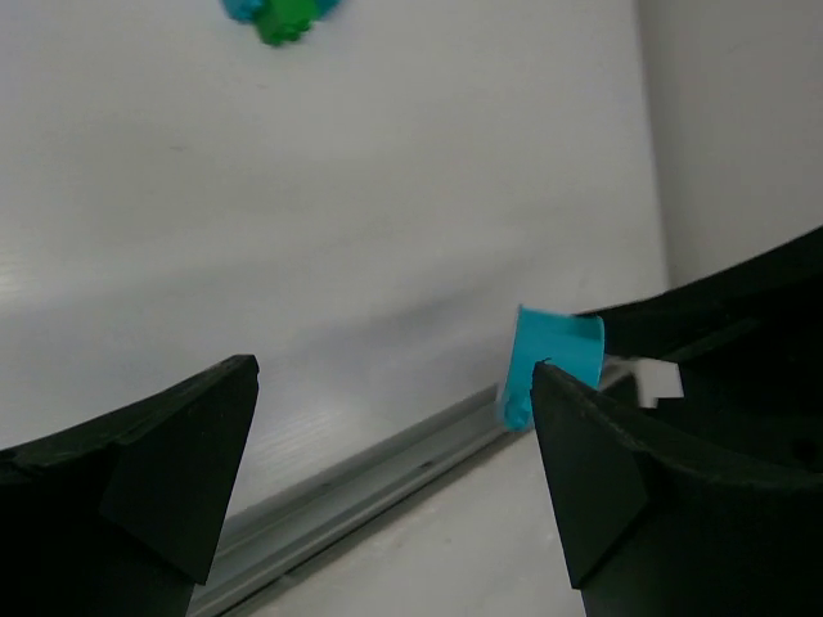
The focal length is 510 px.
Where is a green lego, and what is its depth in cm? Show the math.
Pixel: (280, 22)
Opposite edges: (255, 23), (311, 23)
Size in pixels = 311 − 255 = 56 px
True size ≈ 3.8 cm
Distance from the camera = focal length × true size / size in pixels = 510 × 3.8 / 56 = 34.6 cm
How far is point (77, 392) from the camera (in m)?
0.28
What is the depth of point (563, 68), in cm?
59.1
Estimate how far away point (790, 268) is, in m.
0.18
